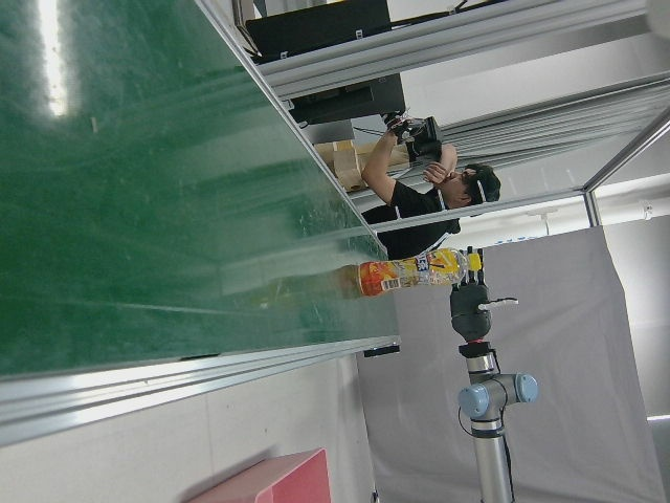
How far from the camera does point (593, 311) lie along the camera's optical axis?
1.625 m

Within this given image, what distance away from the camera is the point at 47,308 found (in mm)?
155

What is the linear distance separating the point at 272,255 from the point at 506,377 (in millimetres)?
1093

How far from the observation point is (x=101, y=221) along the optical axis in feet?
0.605

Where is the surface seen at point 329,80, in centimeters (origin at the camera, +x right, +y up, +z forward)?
(-1.2, 27.7, 78.3)

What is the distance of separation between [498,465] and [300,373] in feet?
1.809

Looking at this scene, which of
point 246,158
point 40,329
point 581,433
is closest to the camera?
point 40,329

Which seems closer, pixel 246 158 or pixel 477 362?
pixel 246 158

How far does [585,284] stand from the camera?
64.57 inches

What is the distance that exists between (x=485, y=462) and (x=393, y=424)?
55.7cm

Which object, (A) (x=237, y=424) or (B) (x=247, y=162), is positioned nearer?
(B) (x=247, y=162)

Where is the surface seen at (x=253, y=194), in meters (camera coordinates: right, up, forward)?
(-0.063, 0.043, 0.370)

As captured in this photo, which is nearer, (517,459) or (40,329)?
(40,329)

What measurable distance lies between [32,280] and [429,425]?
1.709 metres

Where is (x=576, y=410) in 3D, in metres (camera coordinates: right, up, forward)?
(0.796, -0.528, 1.601)

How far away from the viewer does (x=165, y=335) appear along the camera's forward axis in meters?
0.217

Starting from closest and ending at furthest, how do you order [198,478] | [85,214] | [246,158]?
[85,214], [246,158], [198,478]

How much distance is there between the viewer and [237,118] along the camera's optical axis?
1.181 feet

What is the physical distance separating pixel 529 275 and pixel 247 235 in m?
1.542

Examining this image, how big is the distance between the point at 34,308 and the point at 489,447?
1244mm

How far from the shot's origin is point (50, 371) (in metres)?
0.155

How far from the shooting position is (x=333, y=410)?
4.369 feet

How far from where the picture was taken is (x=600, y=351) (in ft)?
5.264
